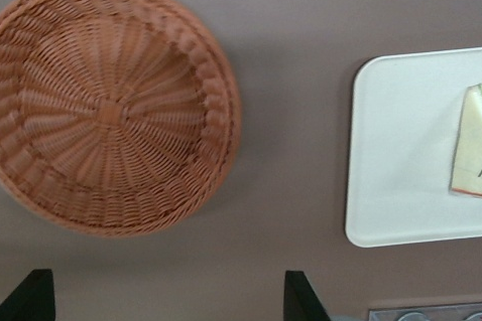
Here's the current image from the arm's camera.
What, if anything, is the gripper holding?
The gripper isn't holding anything.
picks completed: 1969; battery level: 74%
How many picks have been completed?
1969 picks have been completed.
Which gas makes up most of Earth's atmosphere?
Nitrogen
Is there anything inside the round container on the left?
No, it's empty.
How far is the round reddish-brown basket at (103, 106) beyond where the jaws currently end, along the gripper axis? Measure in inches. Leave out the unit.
12.3
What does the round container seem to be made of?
It seems to be made of woven wicker or a similar material.
